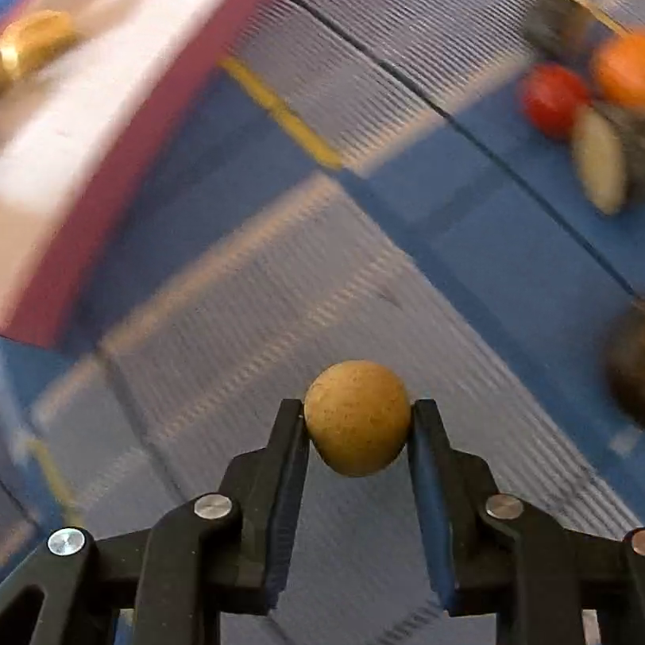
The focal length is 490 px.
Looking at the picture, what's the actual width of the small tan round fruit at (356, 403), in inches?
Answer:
0.9 in, roughly.
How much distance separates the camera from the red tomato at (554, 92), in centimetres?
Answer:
It's roughly 15.4 cm from the lens.
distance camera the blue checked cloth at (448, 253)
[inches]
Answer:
6.2 in, roughly.
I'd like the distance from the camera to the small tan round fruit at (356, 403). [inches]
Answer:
About 4.1 in.
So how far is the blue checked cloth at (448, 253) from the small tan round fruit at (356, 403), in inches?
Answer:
About 2.8 in, straight-line.
